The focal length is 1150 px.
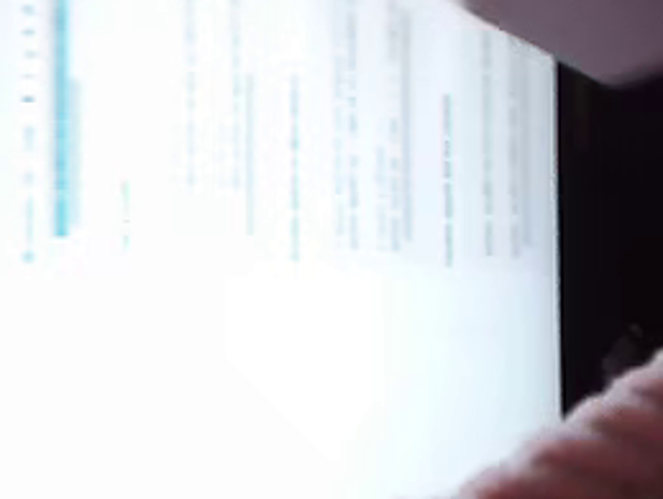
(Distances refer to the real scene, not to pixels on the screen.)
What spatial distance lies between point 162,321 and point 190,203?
4.4cm

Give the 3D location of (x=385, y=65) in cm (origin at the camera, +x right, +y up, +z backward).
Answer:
(2.1, 7.1, -45.3)

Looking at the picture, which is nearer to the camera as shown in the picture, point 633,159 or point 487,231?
point 487,231

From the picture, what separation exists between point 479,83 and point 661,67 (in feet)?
1.14

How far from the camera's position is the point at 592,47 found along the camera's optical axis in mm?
125

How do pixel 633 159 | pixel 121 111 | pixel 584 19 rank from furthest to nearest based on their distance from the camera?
pixel 633 159
pixel 121 111
pixel 584 19

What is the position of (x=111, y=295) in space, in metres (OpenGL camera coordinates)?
(-0.076, -0.016, -0.401)

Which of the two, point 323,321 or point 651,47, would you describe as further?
point 323,321

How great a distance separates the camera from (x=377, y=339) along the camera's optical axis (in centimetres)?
43.5

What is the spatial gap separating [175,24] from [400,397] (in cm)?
16.0

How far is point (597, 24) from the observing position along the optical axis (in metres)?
0.12

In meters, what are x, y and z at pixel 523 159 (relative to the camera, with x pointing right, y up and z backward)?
(0.078, 0.036, -0.470)

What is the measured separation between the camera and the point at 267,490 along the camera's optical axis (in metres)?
0.41

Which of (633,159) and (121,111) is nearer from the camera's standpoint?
(121,111)

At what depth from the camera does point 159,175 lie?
1.355 ft

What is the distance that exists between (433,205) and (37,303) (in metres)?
0.16

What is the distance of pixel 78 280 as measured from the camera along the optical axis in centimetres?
39.8

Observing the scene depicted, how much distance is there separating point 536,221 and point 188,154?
14.5 centimetres

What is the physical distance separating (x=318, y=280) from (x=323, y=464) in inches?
2.68

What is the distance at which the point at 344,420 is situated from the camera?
16.72 inches

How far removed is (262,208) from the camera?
425 mm

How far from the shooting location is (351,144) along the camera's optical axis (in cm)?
44.3

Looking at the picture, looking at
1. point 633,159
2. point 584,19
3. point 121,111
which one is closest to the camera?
point 584,19
